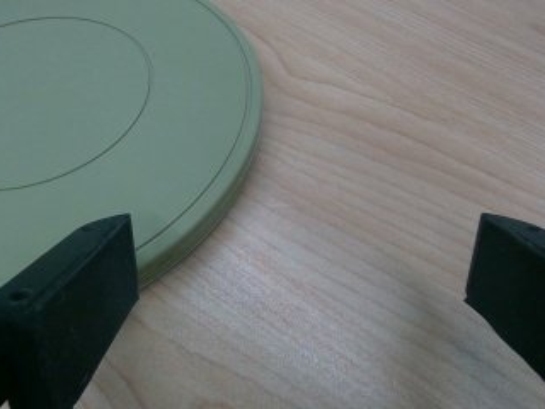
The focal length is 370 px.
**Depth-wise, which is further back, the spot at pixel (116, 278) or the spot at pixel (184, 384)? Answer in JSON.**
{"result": "spot at pixel (184, 384)"}

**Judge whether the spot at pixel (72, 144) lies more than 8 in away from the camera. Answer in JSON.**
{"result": false}

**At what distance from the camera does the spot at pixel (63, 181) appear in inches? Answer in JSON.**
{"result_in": 4.5}

